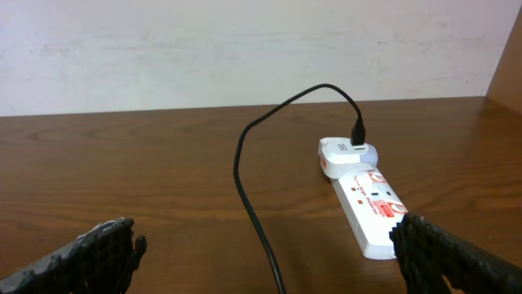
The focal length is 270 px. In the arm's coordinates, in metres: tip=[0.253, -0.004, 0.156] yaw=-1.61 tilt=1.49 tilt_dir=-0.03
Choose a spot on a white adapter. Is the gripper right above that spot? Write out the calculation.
White adapter: at (373, 208)
Spot straight below the gripper: below the picture
Offset right in the picture: about 0.122 m
Offset up in the picture: about 0.160 m
Picture right, in the arm's axes = (cos(yaw), sin(yaw)) = (cos(-1.61), sin(-1.61)) = (-0.039, -0.999)
Picture up, in the arm's axes = (-sin(yaw), cos(yaw)) = (0.999, -0.039)
Move = offset right * picture right + offset up * picture up = 0.122 * (-0.039, -0.999) + 0.160 * (0.999, -0.039) = (0.155, -0.128) m
New position = tip + move = (0.253, -0.004) + (0.155, -0.128) = (0.408, -0.132) m
Length of the move = sqrt(0.155^2 + (-0.128)^2) = 0.201 m
Lined up (within 0.02 m)? 0.201 >= 0.02, so no
